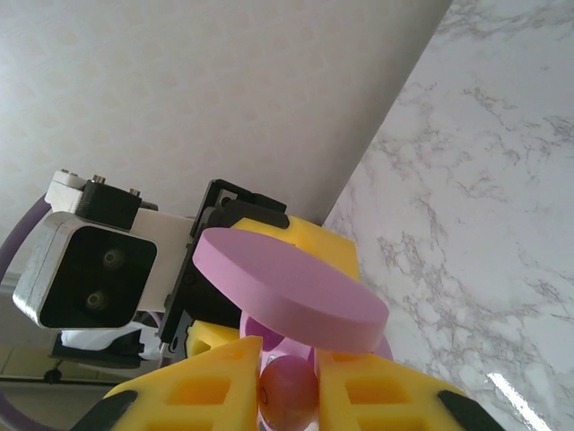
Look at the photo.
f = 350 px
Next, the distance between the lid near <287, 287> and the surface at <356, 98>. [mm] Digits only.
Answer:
688
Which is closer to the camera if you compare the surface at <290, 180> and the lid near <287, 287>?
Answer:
lid near <287, 287>
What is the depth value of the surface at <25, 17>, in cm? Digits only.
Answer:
48
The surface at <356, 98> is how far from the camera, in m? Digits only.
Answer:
0.70
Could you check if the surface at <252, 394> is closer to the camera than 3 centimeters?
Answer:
No
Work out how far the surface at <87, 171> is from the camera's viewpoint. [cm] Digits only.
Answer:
61
